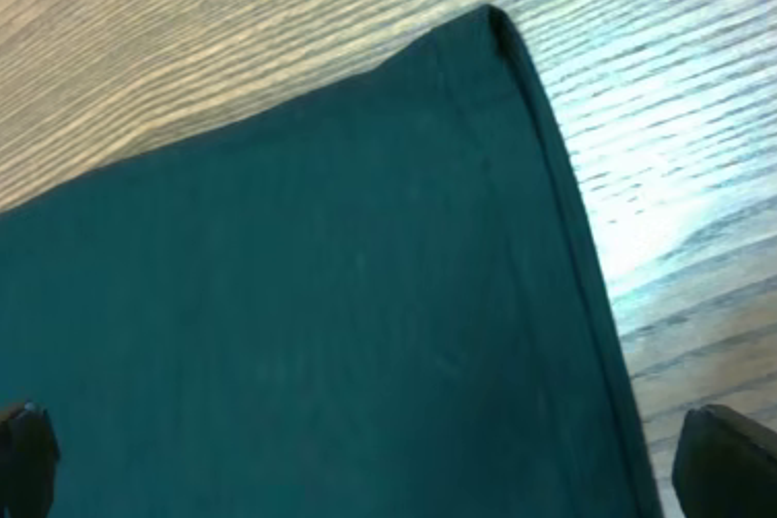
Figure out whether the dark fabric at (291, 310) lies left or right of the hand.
left
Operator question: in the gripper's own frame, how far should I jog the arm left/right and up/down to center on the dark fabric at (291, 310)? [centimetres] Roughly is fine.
left: 3 centimetres, down: 7 centimetres
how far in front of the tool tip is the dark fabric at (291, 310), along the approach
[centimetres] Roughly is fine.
13 centimetres
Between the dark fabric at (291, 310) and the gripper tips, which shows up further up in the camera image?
the dark fabric at (291, 310)
